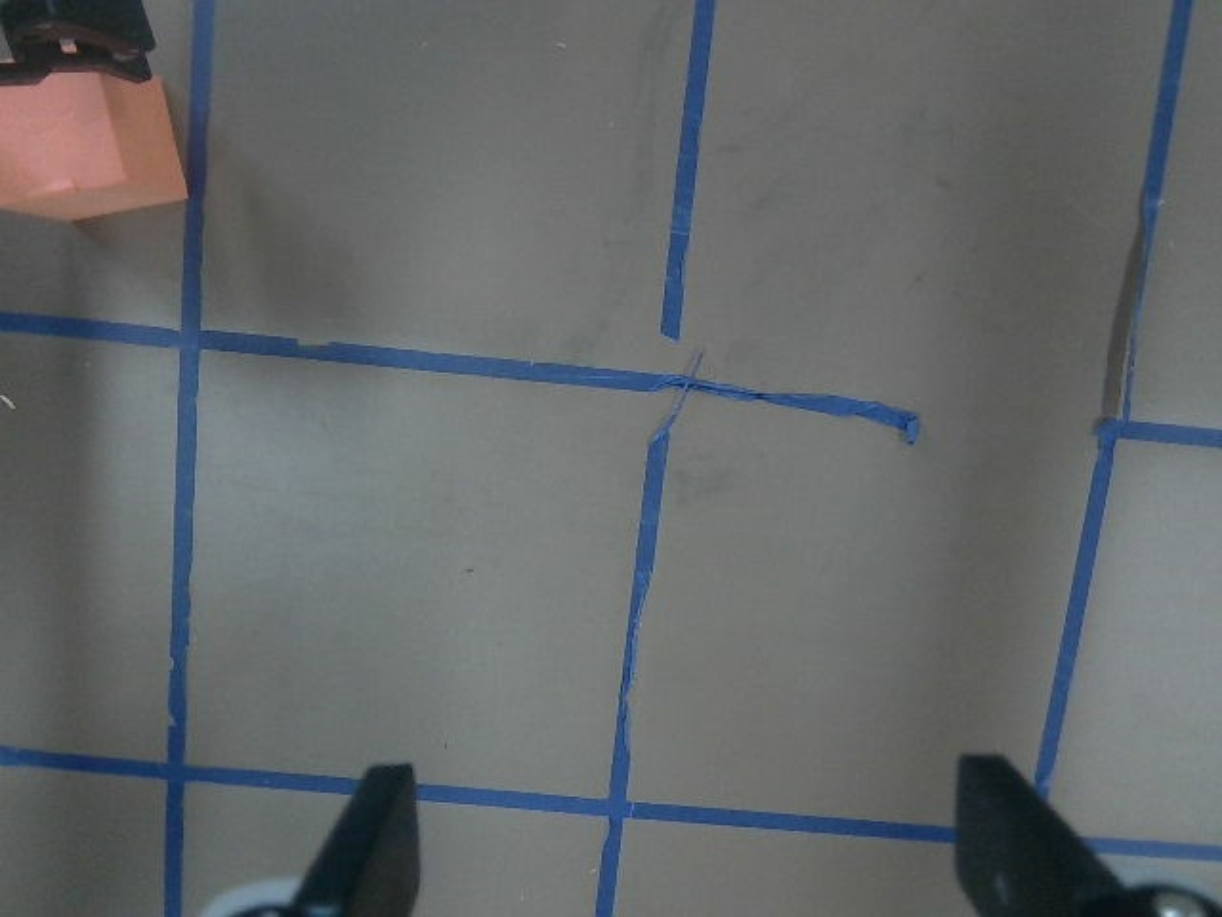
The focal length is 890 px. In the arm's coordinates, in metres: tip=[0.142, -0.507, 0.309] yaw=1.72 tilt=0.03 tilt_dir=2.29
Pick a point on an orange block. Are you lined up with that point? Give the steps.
Orange block: at (86, 138)
Where the gripper would land: (628, 518)
Error right in the image ≈ -0.232 m
Error up in the image ≈ 0.181 m
Image right, in the arm's axes = (cos(yaw), sin(yaw)) = (cos(1.72), sin(1.72)) = (-0.149, 0.989)
Image up, in the arm's axes = (-sin(yaw), cos(yaw)) = (-0.989, -0.149)
Move = error right · image right + error up · image up = -0.232 · (-0.149, 0.989) + 0.181 · (-0.989, -0.149) = (-0.144, -0.256) m
Target = tip + move = (0.142, -0.507) + (-0.144, -0.256) = (-0.002, -0.763) m
Distance to move = √((-0.144)² + (-0.256)²) = 0.294 m
Lined up (within 0.02 m)? 0.294 ≥ 0.02, so no
